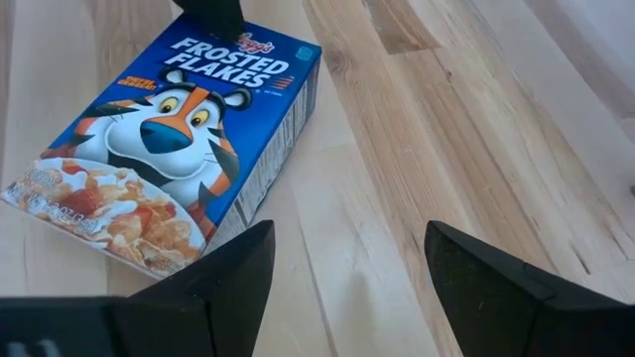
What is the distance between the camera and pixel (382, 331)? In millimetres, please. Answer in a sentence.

Relative to the camera, pixel (382, 331) sits at a depth of 144 millimetres.

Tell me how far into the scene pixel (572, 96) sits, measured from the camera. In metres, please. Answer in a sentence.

Seen from the camera, pixel (572, 96) lies at a depth of 0.215 metres.

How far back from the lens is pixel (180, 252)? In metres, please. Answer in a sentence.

Seen from the camera, pixel (180, 252) lies at a depth of 0.108 metres.

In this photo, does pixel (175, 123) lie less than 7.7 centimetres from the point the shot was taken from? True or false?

false

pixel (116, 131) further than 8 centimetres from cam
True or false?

true

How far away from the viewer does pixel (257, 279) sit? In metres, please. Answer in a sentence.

Pixel (257, 279) sits 0.085 metres from the camera.

